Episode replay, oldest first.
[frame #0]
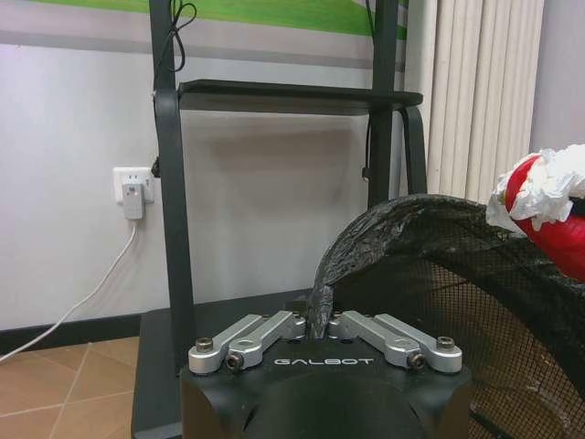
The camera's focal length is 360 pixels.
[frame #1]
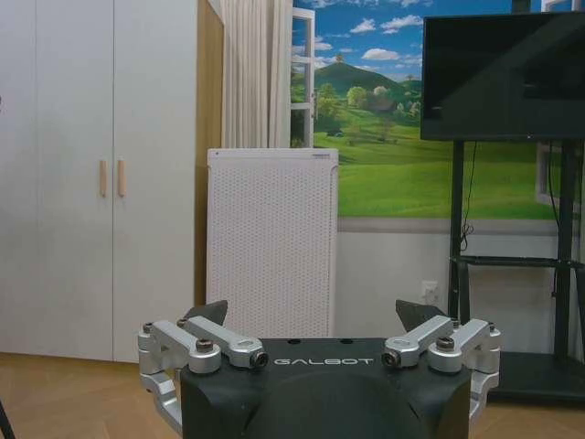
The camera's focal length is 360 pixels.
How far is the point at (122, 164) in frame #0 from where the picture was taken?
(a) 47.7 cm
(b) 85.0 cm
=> b
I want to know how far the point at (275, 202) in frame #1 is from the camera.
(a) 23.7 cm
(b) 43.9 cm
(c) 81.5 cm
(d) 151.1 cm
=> d
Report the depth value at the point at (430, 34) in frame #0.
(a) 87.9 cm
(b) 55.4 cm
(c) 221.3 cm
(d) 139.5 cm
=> a
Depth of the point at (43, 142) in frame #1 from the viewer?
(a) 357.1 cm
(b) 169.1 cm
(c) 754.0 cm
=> b
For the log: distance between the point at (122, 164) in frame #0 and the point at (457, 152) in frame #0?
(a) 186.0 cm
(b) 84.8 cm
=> b
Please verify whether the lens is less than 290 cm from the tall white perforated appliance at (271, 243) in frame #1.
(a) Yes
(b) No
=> a
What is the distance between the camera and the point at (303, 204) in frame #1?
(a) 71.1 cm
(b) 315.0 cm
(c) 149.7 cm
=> c
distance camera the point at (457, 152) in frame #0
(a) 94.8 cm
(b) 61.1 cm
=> a
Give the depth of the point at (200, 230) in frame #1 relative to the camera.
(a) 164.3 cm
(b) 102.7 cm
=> a
